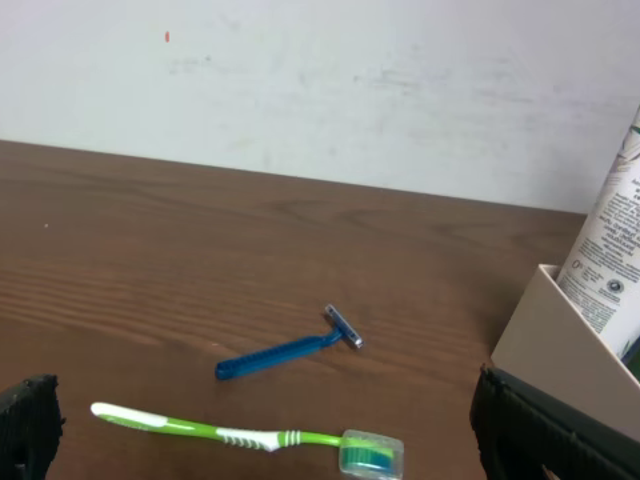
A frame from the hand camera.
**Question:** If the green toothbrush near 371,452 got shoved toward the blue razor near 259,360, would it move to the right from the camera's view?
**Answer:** no

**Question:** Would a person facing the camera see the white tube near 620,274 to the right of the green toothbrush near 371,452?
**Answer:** no

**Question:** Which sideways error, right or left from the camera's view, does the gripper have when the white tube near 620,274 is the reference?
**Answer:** left

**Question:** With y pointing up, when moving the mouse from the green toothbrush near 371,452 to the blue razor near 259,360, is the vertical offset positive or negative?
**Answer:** positive

